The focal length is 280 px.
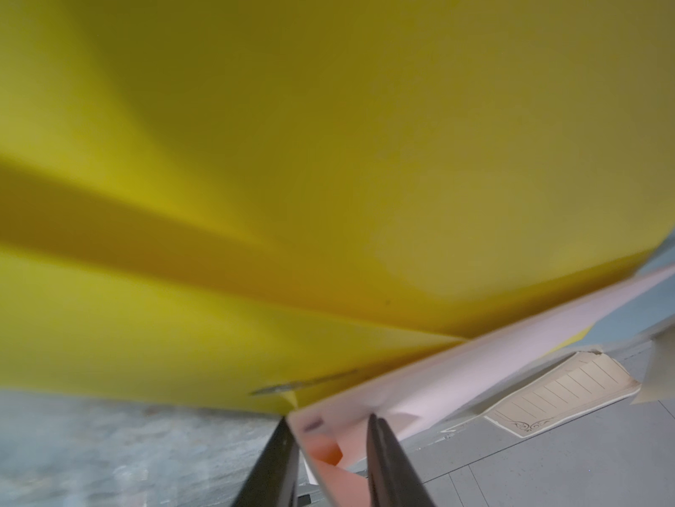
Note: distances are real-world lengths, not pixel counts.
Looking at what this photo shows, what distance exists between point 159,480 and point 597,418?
1.939ft

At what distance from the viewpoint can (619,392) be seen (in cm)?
27.3

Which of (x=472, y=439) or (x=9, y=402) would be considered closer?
(x=9, y=402)

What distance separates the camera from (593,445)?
416mm

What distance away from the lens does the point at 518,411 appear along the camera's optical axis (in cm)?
29.7

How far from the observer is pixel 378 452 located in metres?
0.074

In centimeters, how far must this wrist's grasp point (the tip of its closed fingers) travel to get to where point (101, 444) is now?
6.3

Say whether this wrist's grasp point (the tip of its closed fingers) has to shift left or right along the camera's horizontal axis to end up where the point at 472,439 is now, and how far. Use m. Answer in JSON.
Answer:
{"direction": "right", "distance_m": 0.236}

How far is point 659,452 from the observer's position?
0.386 meters

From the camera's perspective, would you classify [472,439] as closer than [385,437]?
No

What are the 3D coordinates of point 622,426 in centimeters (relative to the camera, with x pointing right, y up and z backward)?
(42.4, -24.1, -41.2)

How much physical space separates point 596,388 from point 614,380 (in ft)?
0.053

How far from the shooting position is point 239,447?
0.315ft

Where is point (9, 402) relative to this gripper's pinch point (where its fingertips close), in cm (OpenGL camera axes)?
(-4.7, 3.5, 5.3)

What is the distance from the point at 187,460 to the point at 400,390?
0.238 ft

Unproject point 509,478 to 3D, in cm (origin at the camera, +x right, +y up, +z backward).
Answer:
(27.5, -33.6, -43.8)

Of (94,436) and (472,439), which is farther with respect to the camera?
(472,439)

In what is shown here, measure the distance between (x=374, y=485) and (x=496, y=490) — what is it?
0.531 metres

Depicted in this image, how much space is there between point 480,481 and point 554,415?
0.241 metres

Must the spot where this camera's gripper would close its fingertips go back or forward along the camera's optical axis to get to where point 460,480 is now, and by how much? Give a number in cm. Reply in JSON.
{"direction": "forward", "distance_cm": 36.9}

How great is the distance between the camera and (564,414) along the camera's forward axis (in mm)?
298

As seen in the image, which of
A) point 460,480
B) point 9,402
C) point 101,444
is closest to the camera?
point 9,402

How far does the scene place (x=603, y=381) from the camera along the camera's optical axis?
26.6 cm

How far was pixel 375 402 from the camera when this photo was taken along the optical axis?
8.6 centimetres

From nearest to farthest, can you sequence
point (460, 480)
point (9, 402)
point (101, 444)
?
point (9, 402) < point (101, 444) < point (460, 480)

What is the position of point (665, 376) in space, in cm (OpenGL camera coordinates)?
(30.4, -10.6, -25.9)

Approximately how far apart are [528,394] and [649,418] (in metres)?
0.304
